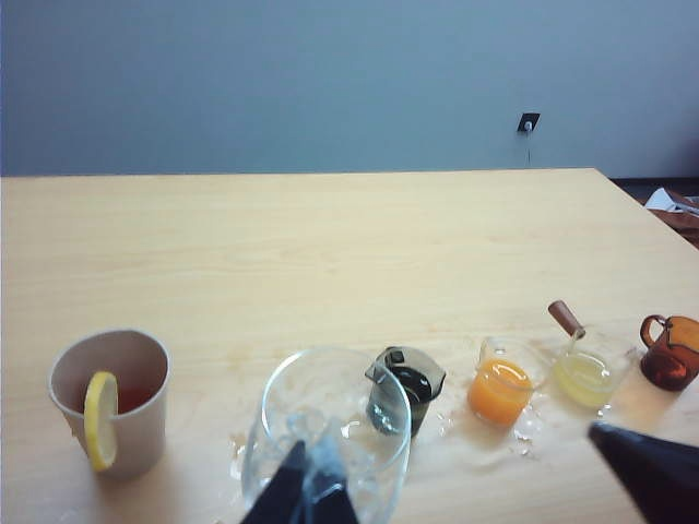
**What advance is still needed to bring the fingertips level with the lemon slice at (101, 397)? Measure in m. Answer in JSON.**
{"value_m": 0.150}

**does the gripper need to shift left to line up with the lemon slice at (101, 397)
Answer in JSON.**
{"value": true}

